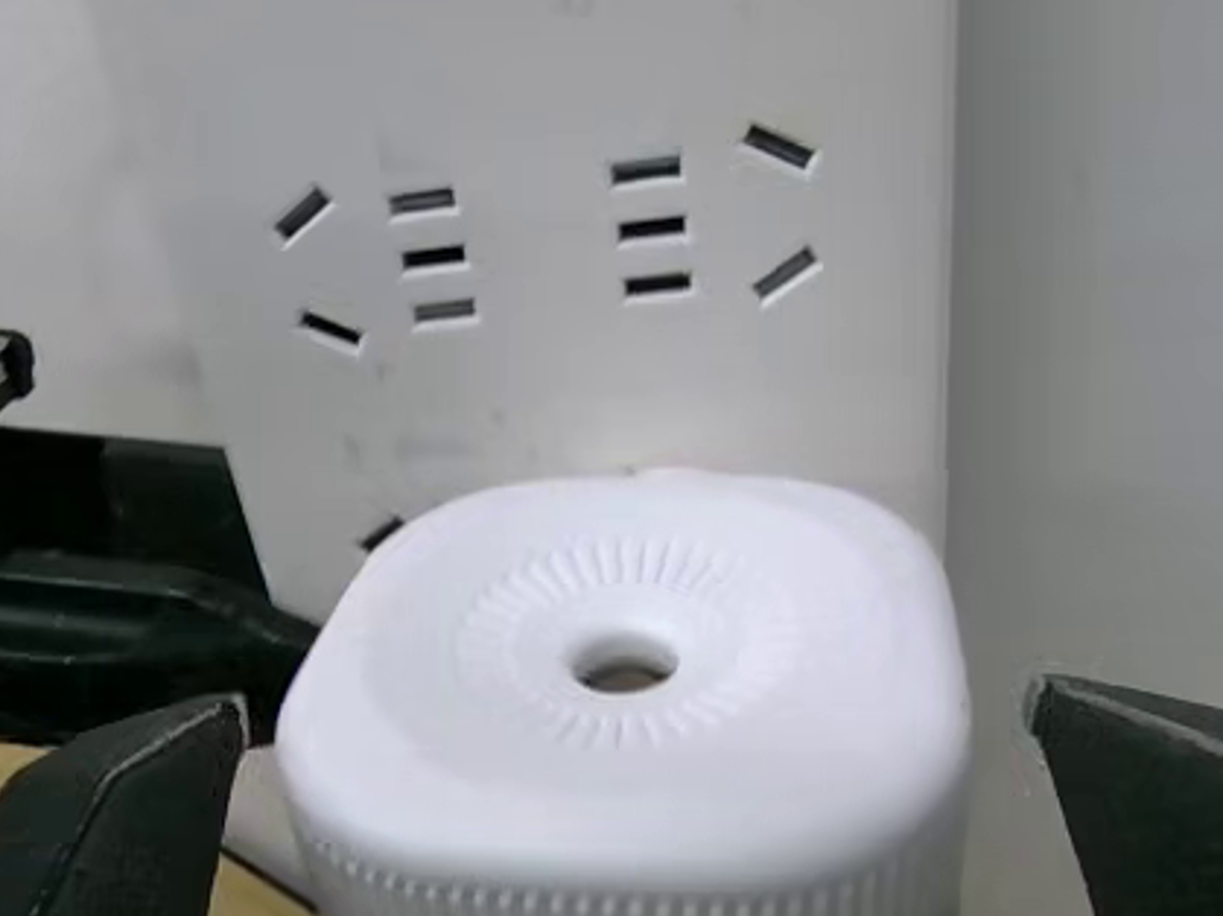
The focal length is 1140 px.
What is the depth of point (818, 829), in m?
0.082
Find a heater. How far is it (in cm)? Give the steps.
Pixel: (631, 701)
Opposite edges: (310, 889), (958, 889)
Apparent size = 958 - 310 = 648 px
Physical size ≈ 5.2 cm
Depth = focal length × physical size / apparent size = 1140 × 5.2 / 648 = 9.1 cm
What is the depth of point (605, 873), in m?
0.079
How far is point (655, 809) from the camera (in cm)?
8.2
